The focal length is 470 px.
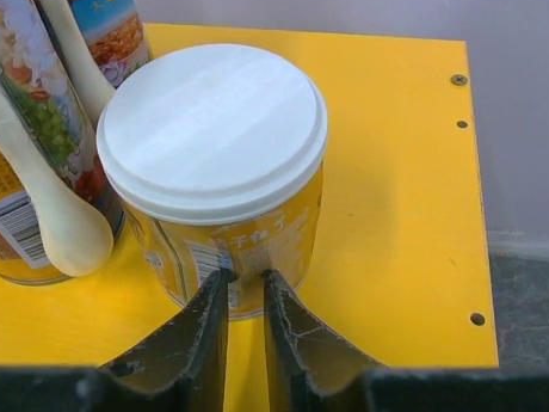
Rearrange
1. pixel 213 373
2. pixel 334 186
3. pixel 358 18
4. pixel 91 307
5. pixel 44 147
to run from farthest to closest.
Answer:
pixel 358 18
pixel 334 186
pixel 91 307
pixel 44 147
pixel 213 373

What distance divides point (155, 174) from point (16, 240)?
71 millimetres

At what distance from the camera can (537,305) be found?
0.548 meters

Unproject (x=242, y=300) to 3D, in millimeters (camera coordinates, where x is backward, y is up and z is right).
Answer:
(-161, -33, -11)

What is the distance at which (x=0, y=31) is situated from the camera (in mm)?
113

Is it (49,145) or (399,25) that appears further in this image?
(399,25)

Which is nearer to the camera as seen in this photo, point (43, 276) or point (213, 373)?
point (213, 373)

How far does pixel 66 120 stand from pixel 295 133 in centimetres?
7.2

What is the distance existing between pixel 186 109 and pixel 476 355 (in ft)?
0.417

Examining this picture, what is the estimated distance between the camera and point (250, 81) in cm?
14.2

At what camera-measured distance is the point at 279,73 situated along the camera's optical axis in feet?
0.475

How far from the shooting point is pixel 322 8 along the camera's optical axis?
383 millimetres

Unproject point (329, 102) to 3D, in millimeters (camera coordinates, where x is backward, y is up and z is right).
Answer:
(-244, 53, 28)

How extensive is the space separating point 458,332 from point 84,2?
0.178 m

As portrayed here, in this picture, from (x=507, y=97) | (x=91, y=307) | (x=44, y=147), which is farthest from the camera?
(x=507, y=97)

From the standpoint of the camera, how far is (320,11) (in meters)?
0.385

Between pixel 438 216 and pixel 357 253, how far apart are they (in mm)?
40

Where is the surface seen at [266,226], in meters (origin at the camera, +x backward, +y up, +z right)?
(-0.130, -0.006, -0.002)

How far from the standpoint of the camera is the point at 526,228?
579mm

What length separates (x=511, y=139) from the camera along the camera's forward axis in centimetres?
47.1

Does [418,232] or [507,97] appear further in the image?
[507,97]

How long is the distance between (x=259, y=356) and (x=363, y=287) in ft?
0.157

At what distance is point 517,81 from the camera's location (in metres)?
0.419
